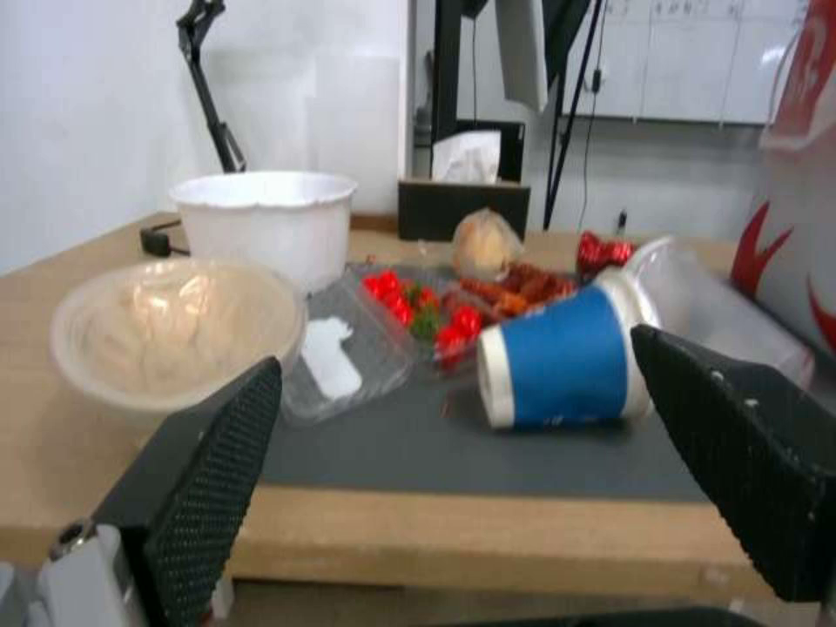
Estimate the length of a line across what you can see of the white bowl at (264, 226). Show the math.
Physical size ≈ 18.4 cm
Edges: (181, 214), (348, 238)
Size in pixels = √((348 - 181)² + (238 - 214)²) = 169 px
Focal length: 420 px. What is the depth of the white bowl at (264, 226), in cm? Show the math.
Distance = focal length × physical size / size in pixels = 420 × 18.4 / 169 = 45.7 cm
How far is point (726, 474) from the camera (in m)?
0.082
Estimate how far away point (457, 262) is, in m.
0.559
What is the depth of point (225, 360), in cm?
33.9
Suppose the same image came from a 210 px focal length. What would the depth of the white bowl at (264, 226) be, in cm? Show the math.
Distance = focal length × physical size / size in pixels = 210 × 18.4 / 169 = 22.9 cm
